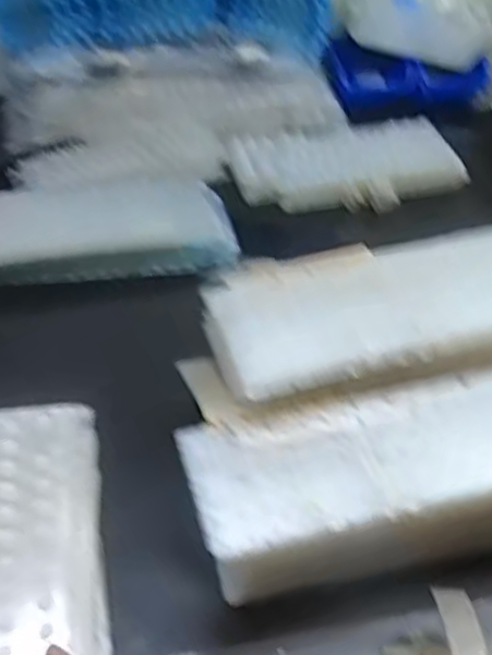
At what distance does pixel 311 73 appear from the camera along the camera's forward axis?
1.10 metres

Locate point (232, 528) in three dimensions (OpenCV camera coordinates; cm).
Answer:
(-1.0, 14.5, 54.7)

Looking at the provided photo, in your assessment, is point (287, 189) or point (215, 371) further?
point (287, 189)

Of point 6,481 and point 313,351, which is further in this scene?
point 313,351

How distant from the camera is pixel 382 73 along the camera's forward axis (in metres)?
1.20

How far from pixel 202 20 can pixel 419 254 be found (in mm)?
478

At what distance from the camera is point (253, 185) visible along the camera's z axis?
1.01 metres

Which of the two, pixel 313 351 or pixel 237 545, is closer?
pixel 237 545

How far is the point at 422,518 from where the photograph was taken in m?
0.58

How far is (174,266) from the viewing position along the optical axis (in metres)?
0.93

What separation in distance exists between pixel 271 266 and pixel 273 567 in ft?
0.84

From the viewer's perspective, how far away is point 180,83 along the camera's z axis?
105.8cm

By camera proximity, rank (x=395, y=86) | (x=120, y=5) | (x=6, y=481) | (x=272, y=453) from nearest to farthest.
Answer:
(x=6, y=481) < (x=272, y=453) < (x=120, y=5) < (x=395, y=86)

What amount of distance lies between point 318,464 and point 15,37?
28.76 inches

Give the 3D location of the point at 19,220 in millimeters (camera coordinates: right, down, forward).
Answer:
(-260, -122, 872)

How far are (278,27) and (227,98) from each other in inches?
4.57

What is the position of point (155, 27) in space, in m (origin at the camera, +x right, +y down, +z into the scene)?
(-0.119, -0.391, 1.009)

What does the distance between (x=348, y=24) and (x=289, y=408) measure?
74.4cm

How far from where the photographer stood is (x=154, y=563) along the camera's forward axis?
0.72 metres

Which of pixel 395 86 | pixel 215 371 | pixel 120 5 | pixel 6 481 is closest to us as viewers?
pixel 6 481

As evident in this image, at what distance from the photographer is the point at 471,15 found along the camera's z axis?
1144 millimetres

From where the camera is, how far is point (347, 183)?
1.02 m

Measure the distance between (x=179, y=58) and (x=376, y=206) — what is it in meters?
0.33
